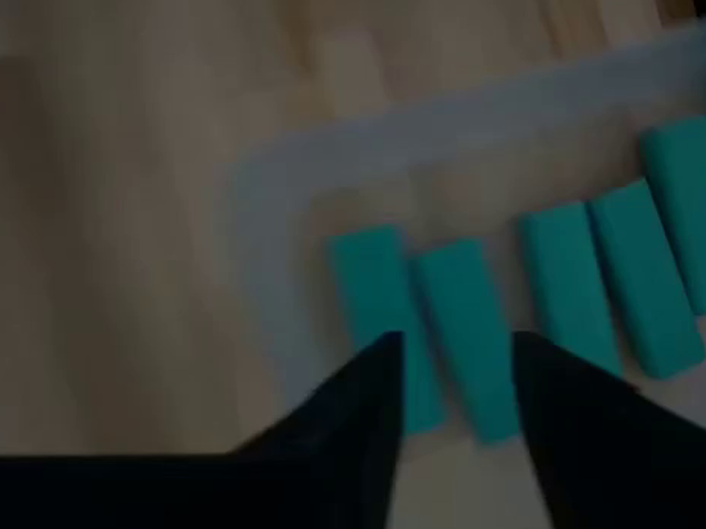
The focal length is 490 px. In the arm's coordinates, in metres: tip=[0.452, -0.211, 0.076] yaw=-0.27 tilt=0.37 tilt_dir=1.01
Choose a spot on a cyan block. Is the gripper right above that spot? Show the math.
Cyan block: at (368, 263)
Going straight down, the gripper lands at: (424, 320)
Gap right in the picture ≈ -0.020 m
Gap up in the picture ≈ 0.020 m
Picture right, in the arm's axes = (cos(yaw), sin(yaw)) = (cos(-0.27), sin(-0.27)) = (0.964, -0.267)
Picture up, in the arm's axes = (-sin(yaw), cos(yaw)) = (0.267, 0.964)
Move = gap right × picture right + gap up × picture up = -0.020 × (0.964, -0.267) + 0.020 × (0.267, 0.964) = (-0.014, 0.025) m
Goal = tip + move = (0.452, -0.211) + (-0.014, 0.025) = (0.438, -0.186) m
Distance to move = √((-0.014)² + 0.025²) = 0.029 m
Lined up (within 0.02 m)? 0.029 ≥ 0.02, so no
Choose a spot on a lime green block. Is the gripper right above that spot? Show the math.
Lime green block: at (632, 240)
Going straight down, the gripper lands at: (424, 320)
Gap right in the picture ≈ 0.073 m
Gap up in the picture ≈ 0.029 m
Picture right, in the arm's axes = (cos(yaw), sin(yaw)) = (cos(-0.27), sin(-0.27)) = (0.964, -0.267)
Picture up, in the arm's axes = (-sin(yaw), cos(yaw)) = (0.267, 0.964)
Move = gap right × picture right + gap up × picture up = 0.073 × (0.964, -0.267) + 0.029 × (0.267, 0.964) = (0.078, 0.008) m
Goal = tip + move = (0.452, -0.211) + (0.078, 0.008) = (0.530, -0.203) m
Distance to move = √(0.078² + 0.008²) = 0.078 m
Lined up (within 0.02 m)? 0.078 ≥ 0.02, so no
